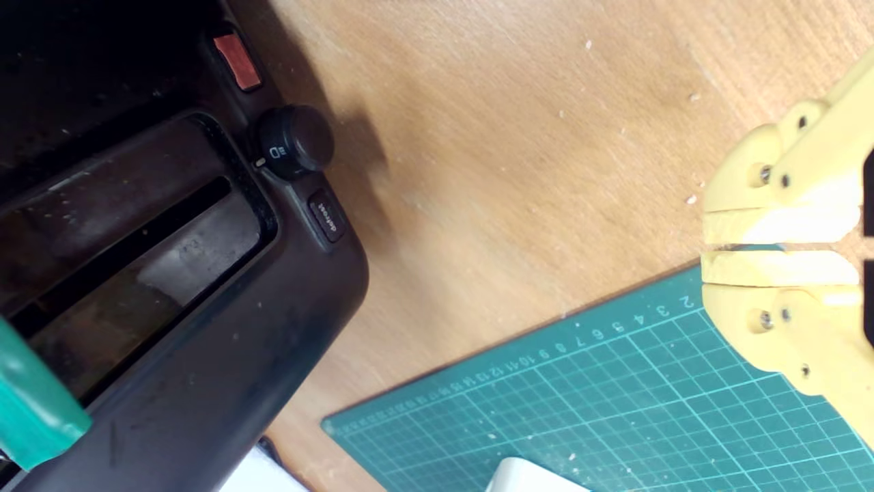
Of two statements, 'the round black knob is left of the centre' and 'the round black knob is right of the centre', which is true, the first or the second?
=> the first
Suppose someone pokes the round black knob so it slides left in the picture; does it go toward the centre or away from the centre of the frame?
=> away from the centre
